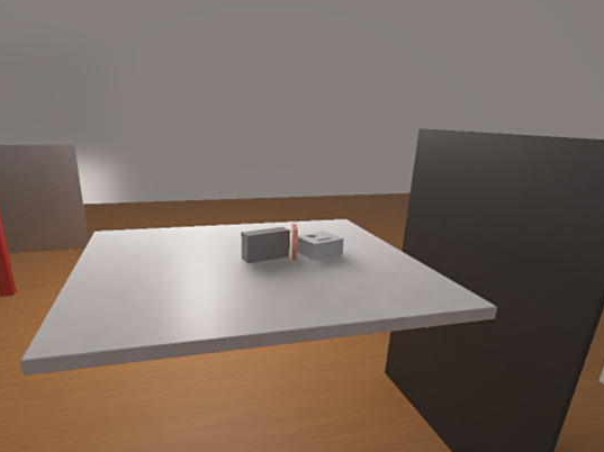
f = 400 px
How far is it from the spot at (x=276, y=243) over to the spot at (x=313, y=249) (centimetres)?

10.2

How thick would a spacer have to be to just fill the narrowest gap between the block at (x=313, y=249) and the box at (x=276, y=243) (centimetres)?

3.8

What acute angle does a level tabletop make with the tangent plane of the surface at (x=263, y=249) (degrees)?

90

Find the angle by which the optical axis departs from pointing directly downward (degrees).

75

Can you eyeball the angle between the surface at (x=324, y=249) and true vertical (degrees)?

1

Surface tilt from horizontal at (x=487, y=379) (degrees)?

90

